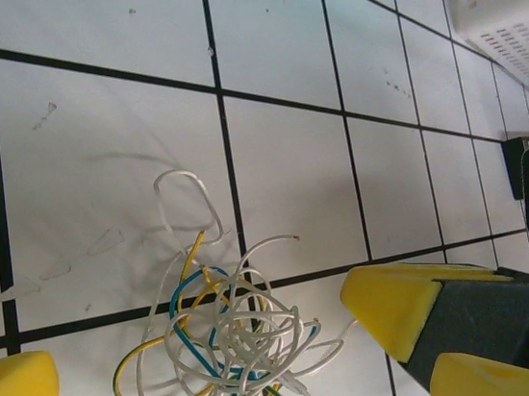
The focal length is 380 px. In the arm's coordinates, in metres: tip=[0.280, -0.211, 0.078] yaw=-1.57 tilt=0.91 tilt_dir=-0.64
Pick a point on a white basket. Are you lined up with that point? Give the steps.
White basket: pixel (507, 29)
Where the gripper would land if lowered straight down: (137, 352)
Error right in the picture ≈ 0.330 m
Error up in the picture ≈ 0.281 m
Picture right, in the arm's axes = (cos(yaw), sin(yaw)) = (cos(-1.57), sin(-1.57)) = (0.001, -1.000)
Picture up, in the arm's axes = (-sin(yaw), cos(yaw)) = (1.000, 0.001)
Move = error right × picture right + error up × picture up = 0.330 × (0.001, -1.000) + 0.281 × (1.000, 0.001) = (0.281, -0.330) m
Target = tip + move = (0.280, -0.211) + (0.281, -0.330) = (0.561, -0.541) m
Length of the move = √(0.281² + (-0.330)²) = 0.433 m
Lined up (within 0.02 m)? 0.433 ≥ 0.02, so no
